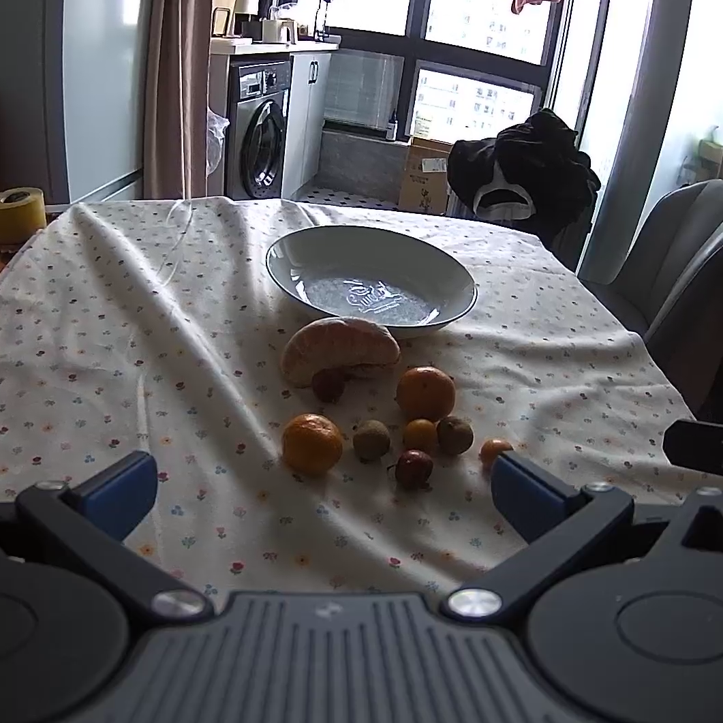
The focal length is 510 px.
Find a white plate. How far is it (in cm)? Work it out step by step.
Location: (399, 281)
Endpoints: (271, 246), (472, 306)
Apparent span = √((472 − 271)² + (306 − 246)²) = 210 px
True span ≈ 20.9 cm
Distance from the camera = focal length × true span ÷ apparent span = 510 × 20.9 ÷ 210 = 50.8 cm
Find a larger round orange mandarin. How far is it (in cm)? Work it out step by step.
Location: (312, 441)
Endpoints: (312, 413), (312, 475)
Apparent span = 475 − 413 = 62 px
True span ≈ 4.0 cm
Distance from the camera = focal length × true span ÷ apparent span = 510 × 4.0 ÷ 62 = 32.9 cm
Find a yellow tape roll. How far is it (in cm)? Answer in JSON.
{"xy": [17, 213], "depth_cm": 54.0}
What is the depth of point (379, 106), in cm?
290.1
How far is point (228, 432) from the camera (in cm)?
34.1
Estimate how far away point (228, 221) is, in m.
0.637
